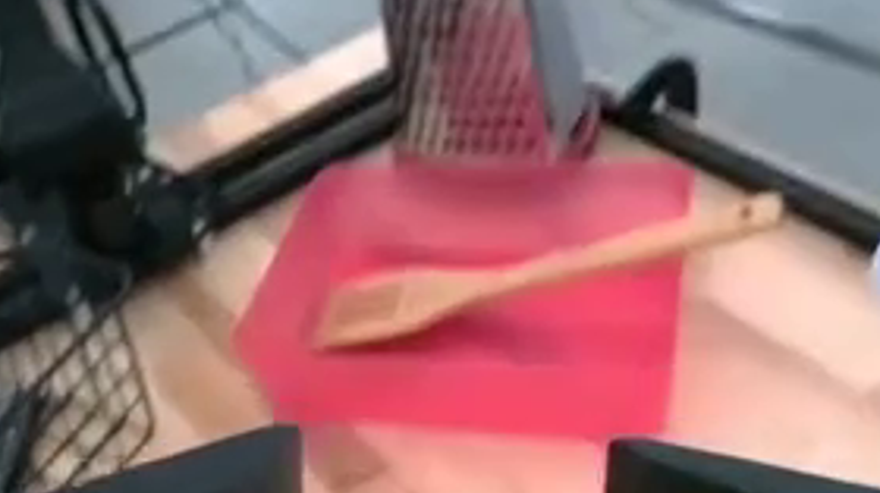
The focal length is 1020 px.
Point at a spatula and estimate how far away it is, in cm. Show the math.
Position in the image: (385, 309)
Edges: (318, 324), (781, 208)
Size in the image = √((781 − 318)² + (324 − 208)²) = 477 px
True size ≈ 30.0 cm
Distance from the camera = focal length × true size / size in the image = 1020 × 30.0 / 477 = 64.2 cm
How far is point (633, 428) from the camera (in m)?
0.561
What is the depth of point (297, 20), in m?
3.156
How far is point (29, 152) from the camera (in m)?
0.688
